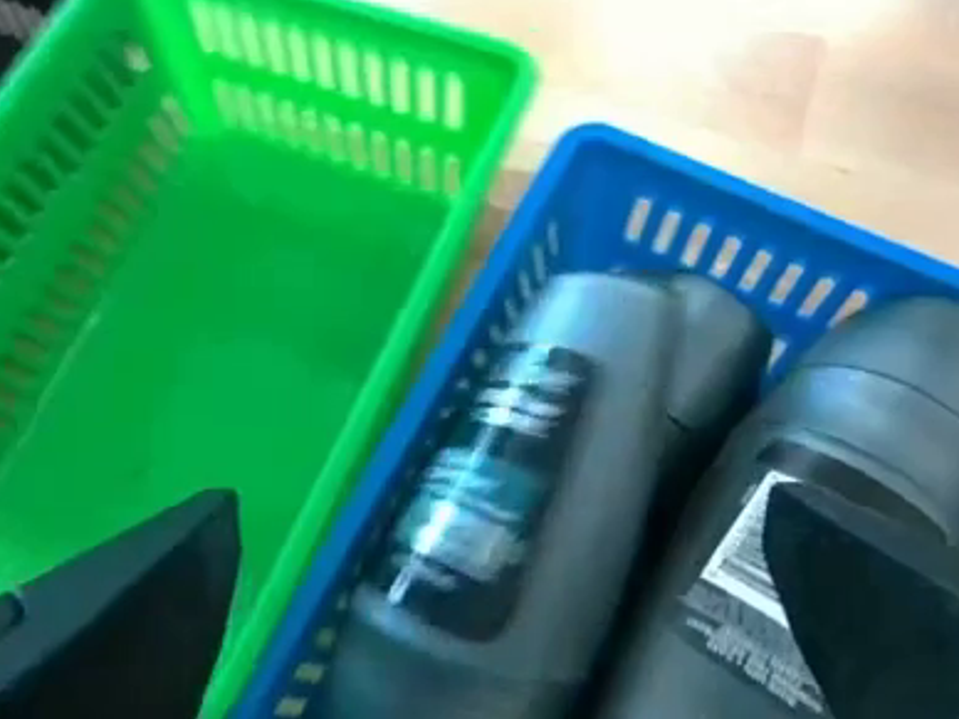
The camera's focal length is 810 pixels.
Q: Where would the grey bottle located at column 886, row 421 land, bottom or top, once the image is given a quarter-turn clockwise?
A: Bottom.
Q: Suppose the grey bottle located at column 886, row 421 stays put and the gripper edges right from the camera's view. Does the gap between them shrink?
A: Yes.
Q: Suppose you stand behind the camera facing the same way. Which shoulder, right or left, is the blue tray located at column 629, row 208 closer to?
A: Right.
